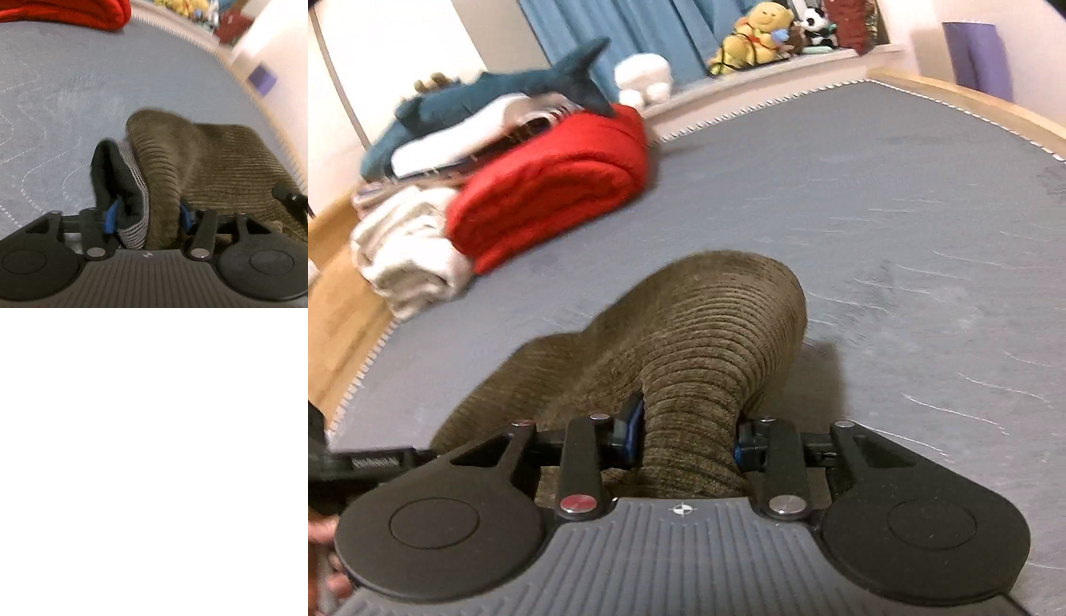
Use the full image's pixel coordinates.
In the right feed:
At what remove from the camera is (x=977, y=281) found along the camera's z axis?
242 mm

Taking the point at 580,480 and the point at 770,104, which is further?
the point at 770,104

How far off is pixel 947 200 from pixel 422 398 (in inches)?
37.09

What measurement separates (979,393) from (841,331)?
0.133 m

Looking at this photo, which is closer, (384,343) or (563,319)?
(563,319)

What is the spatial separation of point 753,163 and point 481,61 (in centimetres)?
120.0

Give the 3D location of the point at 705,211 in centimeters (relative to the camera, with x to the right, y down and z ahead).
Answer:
(3.4, -18.1, 58.0)

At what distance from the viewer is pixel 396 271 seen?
91.8cm

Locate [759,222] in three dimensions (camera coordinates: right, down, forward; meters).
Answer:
(0.103, -0.135, 0.477)

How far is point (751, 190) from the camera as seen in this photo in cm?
56.2

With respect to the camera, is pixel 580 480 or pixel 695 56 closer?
pixel 580 480

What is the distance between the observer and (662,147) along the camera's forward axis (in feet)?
3.755

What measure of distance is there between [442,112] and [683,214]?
0.939 meters

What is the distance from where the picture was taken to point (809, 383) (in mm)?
263

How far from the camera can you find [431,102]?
0.793 metres

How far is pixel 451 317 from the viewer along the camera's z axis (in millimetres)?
852

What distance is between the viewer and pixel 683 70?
1.496 meters
